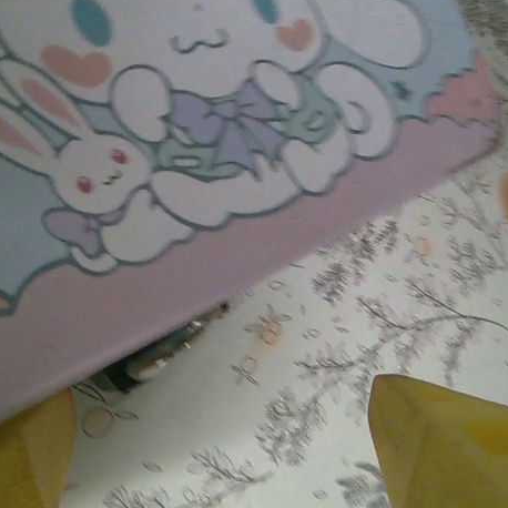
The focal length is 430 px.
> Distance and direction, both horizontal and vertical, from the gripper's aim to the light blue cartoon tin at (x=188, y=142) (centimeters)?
0.6 centimeters to the left; 5.6 centimeters up
